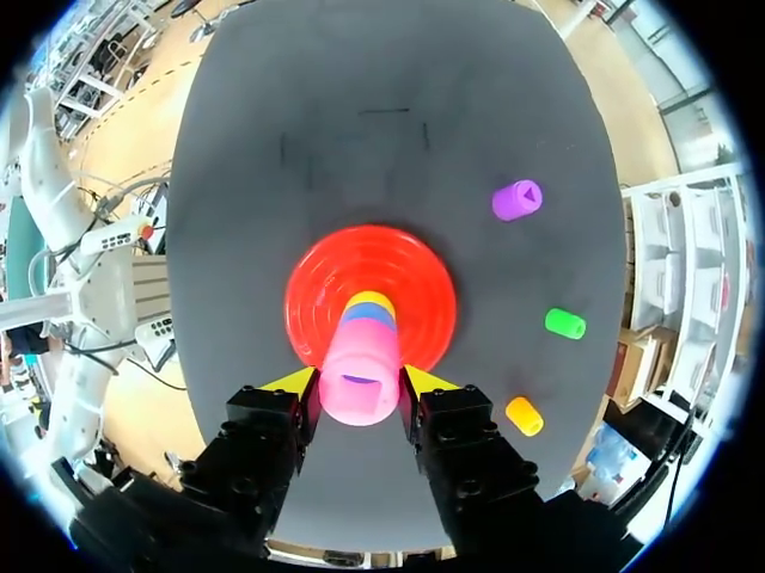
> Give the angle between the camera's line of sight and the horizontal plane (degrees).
83 degrees
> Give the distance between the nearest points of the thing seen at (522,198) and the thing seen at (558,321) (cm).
12 cm
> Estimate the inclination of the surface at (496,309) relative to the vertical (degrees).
90 degrees
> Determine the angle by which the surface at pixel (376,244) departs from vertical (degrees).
89 degrees
